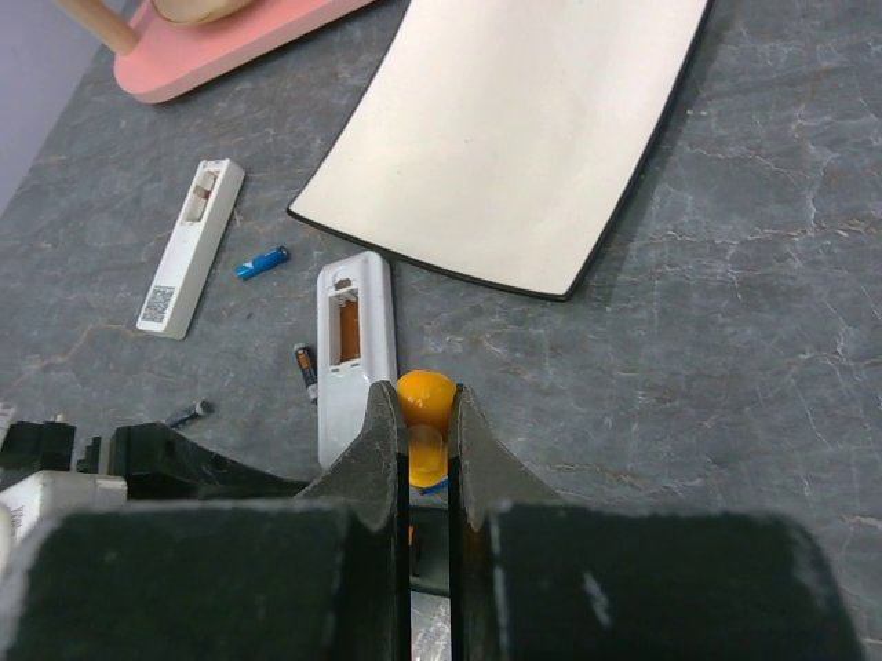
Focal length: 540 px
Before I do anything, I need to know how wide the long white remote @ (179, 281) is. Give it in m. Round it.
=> 0.04 m, roughly.
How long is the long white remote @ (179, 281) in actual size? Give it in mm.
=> Looks like 149 mm.
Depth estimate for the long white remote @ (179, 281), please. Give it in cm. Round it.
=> The camera is 40 cm from the long white remote @ (179, 281).
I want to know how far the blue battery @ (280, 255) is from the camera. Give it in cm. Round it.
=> I'd say 38 cm.
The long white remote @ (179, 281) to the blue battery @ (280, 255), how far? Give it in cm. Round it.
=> About 8 cm.
